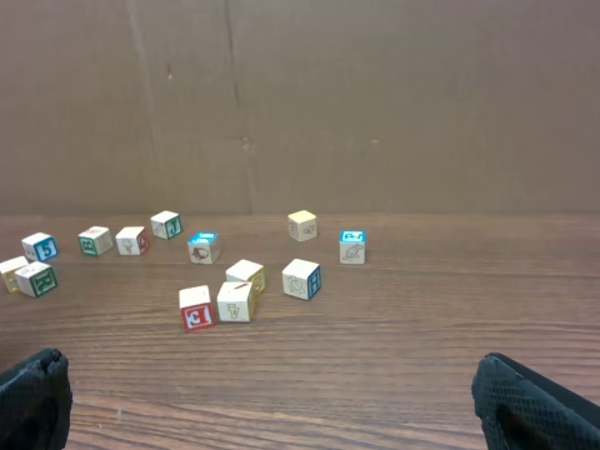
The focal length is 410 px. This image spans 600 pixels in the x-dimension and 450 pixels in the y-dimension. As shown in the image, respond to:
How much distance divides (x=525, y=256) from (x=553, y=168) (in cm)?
15.2

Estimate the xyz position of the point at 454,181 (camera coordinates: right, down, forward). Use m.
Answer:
(0.218, -0.061, 0.583)

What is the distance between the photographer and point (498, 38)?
1.621ft

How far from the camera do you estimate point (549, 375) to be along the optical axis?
327 mm

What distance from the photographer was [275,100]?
1.841 ft

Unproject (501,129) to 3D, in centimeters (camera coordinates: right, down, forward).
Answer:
(26.4, -12.6, 54.1)

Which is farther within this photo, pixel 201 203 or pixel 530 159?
pixel 201 203

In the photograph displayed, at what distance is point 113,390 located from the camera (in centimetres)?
33.4

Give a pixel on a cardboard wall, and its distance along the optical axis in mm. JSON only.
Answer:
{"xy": [285, 101], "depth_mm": 560}

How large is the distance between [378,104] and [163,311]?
37.6cm

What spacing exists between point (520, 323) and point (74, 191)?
682 mm

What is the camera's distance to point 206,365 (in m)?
0.354

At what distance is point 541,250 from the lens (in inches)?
19.70

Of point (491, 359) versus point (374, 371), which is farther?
point (374, 371)

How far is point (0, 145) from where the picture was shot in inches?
26.02

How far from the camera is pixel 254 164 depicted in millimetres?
609

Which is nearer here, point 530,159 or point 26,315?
point 26,315
